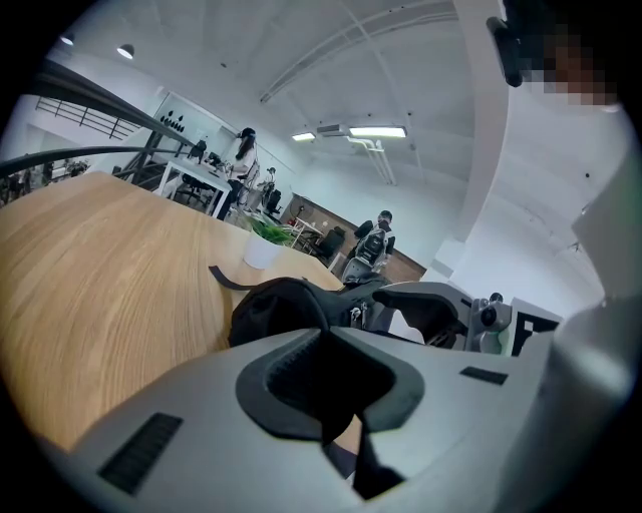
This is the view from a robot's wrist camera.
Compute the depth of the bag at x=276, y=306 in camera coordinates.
~0.14 metres.
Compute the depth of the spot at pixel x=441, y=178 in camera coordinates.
~2.43 metres.
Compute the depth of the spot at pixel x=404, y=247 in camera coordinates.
~2.84 metres.
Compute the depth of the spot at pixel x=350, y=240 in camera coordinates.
~3.68 metres.
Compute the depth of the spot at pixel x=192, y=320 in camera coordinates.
~0.17 metres.
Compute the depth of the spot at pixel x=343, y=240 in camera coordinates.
~3.68 metres.
